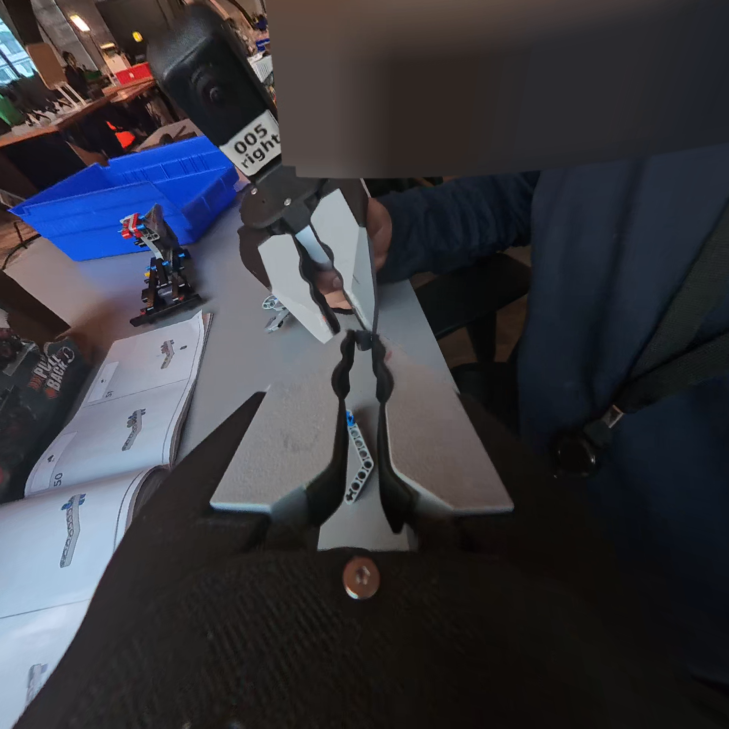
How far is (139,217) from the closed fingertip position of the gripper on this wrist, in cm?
39.1

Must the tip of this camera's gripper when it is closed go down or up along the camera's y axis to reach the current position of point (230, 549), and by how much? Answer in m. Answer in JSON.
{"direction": "down", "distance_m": 0.049}

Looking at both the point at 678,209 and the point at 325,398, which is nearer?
the point at 325,398

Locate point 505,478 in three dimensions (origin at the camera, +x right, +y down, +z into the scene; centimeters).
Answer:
(3.2, 2.6, 7.0)

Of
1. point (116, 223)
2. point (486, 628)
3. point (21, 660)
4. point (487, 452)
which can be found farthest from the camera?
point (116, 223)

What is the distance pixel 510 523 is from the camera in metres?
0.062

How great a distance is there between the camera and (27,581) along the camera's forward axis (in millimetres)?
194

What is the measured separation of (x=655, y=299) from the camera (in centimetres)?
17.4

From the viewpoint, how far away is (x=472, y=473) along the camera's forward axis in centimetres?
7.1

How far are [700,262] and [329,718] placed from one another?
227mm

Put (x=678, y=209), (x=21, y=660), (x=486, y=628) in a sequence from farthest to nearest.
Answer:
1. (x=21, y=660)
2. (x=678, y=209)
3. (x=486, y=628)

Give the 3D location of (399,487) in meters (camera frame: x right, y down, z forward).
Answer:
(0.008, 0.028, 0.070)

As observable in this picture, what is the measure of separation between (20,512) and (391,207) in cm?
39.1

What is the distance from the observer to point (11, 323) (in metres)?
0.282

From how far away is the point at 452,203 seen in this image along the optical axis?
333 mm

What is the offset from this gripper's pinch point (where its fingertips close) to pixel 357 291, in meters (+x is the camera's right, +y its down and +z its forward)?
(-0.003, -0.023, 0.007)

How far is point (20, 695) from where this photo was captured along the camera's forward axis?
168 mm

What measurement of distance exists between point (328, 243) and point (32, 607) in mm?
286

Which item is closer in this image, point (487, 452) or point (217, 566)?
point (217, 566)

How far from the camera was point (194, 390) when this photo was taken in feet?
0.973

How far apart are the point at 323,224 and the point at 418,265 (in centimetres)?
17.5

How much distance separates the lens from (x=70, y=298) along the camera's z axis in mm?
476

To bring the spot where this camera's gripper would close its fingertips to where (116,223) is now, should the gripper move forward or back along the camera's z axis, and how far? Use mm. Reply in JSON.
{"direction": "forward", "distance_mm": 335}

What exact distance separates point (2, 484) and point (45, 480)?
2.6 centimetres

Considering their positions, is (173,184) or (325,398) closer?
(325,398)

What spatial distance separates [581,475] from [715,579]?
0.076 m

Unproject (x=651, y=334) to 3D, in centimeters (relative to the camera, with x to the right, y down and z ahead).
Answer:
(17.1, -1.8, 18.3)
